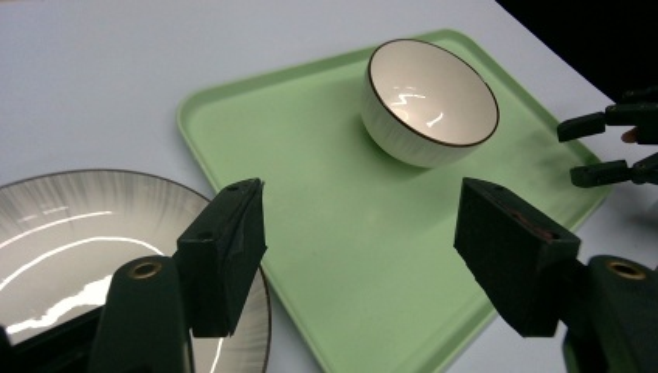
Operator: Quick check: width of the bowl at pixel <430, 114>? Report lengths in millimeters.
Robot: 112 millimeters.
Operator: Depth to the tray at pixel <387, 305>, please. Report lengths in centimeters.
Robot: 23.4 centimeters.
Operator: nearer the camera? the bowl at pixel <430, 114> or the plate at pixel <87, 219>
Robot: The plate.
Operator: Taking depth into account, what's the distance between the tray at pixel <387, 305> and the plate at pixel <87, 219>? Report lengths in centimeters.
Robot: 19.8 centimeters.
